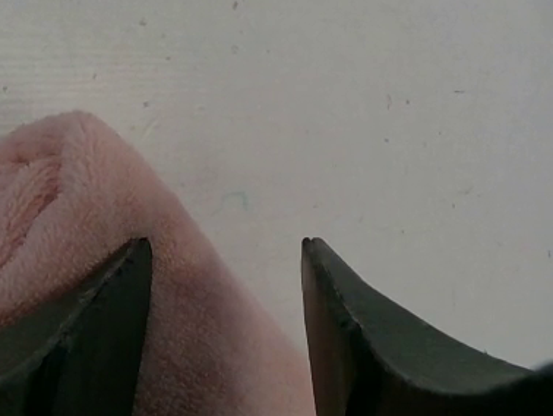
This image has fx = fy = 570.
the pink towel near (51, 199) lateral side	Left.
